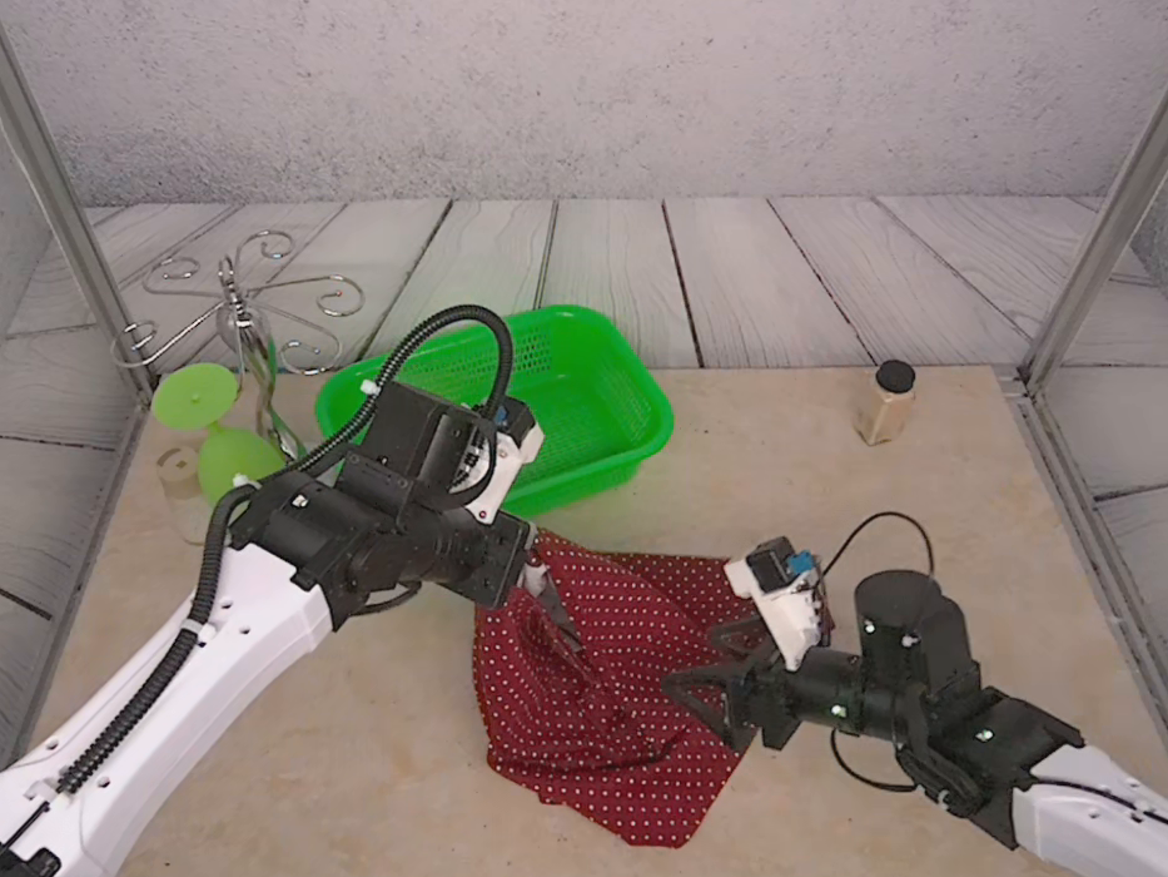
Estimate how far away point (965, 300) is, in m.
1.19
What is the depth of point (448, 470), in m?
0.60
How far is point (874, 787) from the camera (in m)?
0.71
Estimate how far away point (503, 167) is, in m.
1.06
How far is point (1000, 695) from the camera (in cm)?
64.7
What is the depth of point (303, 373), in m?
0.86
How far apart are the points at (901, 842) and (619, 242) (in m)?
0.70
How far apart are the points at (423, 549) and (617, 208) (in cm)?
60.7
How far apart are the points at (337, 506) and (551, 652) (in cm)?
32.5
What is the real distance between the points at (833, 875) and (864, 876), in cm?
2.7
